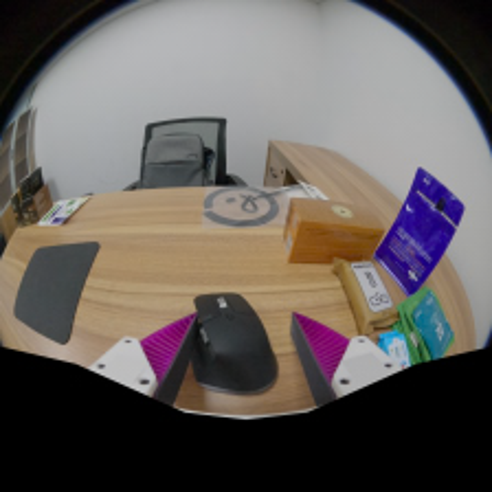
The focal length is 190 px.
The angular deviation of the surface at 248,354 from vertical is 52°.
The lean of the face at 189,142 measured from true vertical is 17°.
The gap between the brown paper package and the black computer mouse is 11.0 centimeters.
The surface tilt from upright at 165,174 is 30°.
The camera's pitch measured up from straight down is 48°.
